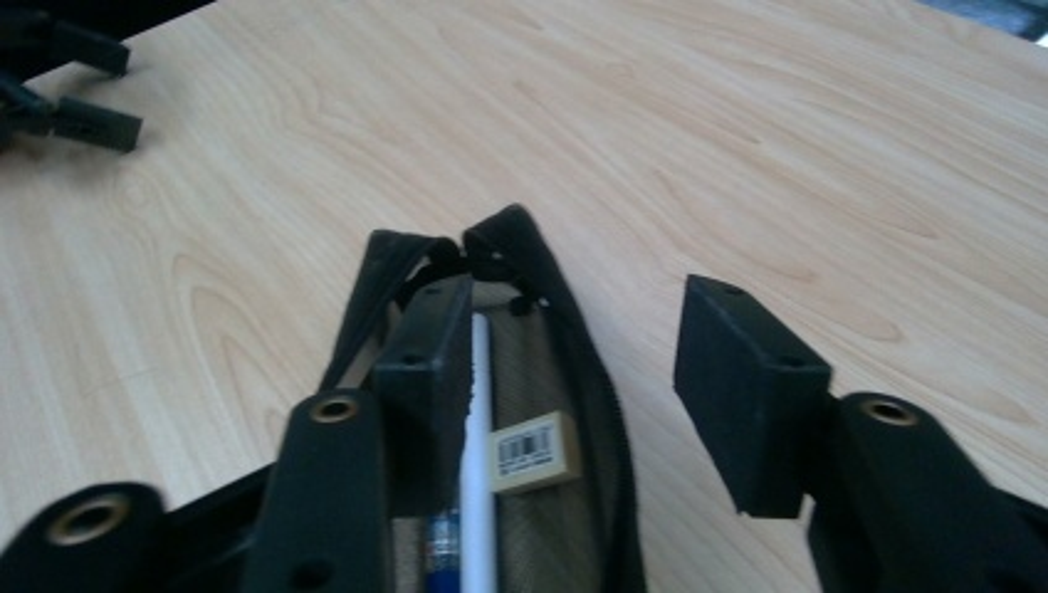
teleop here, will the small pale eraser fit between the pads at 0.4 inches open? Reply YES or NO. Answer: NO
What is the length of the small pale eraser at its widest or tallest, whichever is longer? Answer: close to 1.3 inches
